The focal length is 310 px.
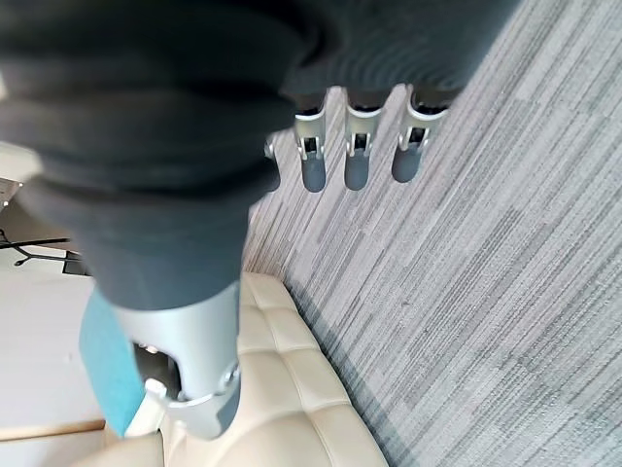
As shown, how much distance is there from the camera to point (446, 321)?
2.246 feet

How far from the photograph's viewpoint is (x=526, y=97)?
630 millimetres

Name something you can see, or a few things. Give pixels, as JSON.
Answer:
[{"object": "blue cushion", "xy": [107, 366]}]

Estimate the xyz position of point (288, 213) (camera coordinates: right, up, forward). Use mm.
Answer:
(-39, 154, 1338)

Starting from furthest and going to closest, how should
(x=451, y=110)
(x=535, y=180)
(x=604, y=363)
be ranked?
(x=451, y=110), (x=535, y=180), (x=604, y=363)

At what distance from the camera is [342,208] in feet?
3.43

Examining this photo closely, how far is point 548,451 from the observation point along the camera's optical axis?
19.64 inches

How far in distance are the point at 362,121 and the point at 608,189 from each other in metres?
0.62

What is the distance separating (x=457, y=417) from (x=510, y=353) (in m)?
0.17

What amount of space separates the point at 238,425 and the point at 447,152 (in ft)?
2.59

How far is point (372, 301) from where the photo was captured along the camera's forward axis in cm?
86.0

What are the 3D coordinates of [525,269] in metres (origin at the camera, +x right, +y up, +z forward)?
(0.431, -0.040, 0.581)

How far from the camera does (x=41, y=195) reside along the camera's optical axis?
0.04 m

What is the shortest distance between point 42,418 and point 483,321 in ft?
5.29

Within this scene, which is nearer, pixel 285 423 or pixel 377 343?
pixel 285 423

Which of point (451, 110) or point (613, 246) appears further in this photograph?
point (451, 110)

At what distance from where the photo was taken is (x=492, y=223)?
2.111 feet

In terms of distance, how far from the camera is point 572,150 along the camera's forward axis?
55.2 cm
